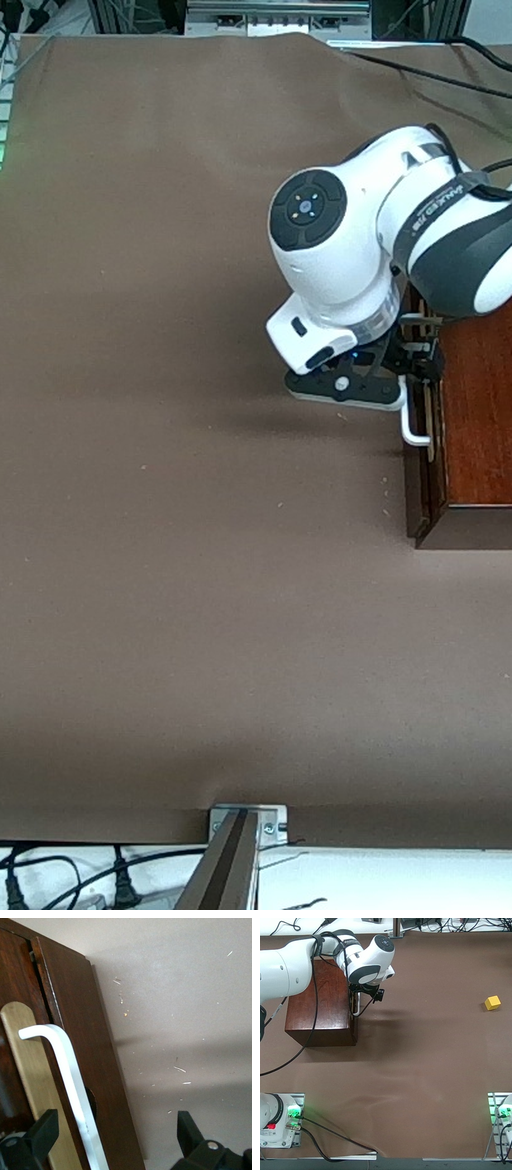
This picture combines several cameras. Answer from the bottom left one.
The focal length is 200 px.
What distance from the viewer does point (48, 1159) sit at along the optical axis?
13.4 centimetres

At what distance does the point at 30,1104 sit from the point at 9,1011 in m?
0.066

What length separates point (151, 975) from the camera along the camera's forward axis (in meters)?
0.262

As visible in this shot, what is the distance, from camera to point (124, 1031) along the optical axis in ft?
0.939

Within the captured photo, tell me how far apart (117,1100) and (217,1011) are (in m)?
0.166

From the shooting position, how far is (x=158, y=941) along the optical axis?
0.827 feet

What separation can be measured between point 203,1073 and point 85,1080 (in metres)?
0.155

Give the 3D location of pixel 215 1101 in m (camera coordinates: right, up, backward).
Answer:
(0.119, -0.076, -0.267)

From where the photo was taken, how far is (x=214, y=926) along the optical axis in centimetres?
23.2

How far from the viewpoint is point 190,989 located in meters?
0.251

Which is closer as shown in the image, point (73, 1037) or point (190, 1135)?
point (190, 1135)

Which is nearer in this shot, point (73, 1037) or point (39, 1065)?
point (39, 1065)

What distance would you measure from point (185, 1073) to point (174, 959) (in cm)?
14.6

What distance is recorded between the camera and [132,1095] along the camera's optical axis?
0.300 meters

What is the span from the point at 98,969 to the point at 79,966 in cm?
4.5

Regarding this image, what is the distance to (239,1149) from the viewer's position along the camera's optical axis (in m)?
0.270

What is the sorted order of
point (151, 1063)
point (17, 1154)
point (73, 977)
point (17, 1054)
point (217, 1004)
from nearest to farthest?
point (17, 1154), point (17, 1054), point (73, 977), point (217, 1004), point (151, 1063)

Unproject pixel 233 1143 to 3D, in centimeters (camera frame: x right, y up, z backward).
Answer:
(14.4, -13.3, -27.1)

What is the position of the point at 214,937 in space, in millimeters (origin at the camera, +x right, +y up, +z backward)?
(101, 123, -234)

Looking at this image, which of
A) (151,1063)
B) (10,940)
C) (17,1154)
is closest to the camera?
(17,1154)

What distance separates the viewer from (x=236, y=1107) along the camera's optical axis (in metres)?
0.261

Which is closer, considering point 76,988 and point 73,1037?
point 73,1037

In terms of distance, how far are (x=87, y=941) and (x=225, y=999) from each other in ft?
0.640
